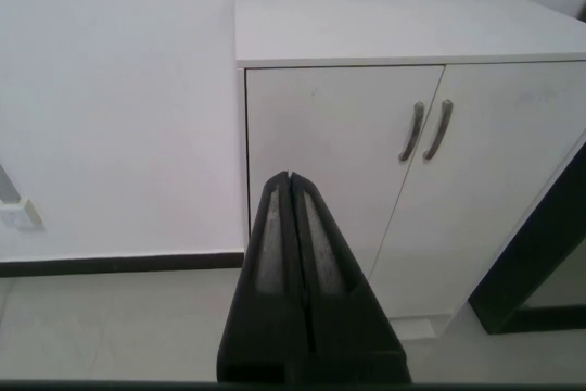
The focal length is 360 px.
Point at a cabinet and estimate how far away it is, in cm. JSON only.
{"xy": [391, 130], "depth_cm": 48.8}
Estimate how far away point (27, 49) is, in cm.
65.2
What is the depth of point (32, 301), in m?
1.033
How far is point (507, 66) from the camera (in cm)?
43.6
